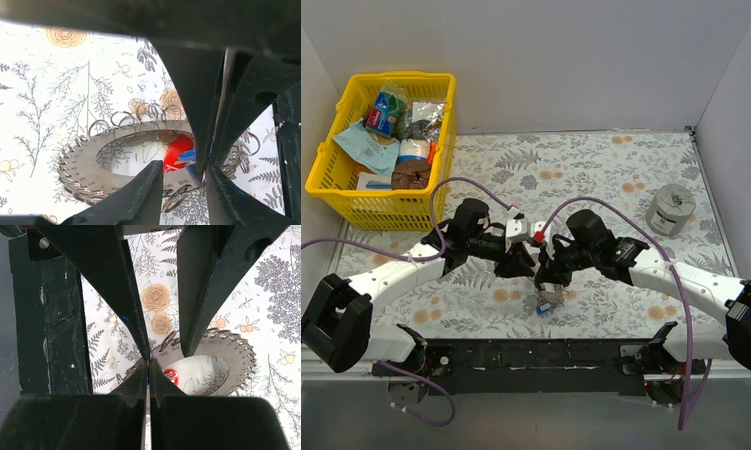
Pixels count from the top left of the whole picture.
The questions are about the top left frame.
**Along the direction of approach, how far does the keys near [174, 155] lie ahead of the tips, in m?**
About 0.080 meters

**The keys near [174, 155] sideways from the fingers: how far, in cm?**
Left: 1.1 centimeters

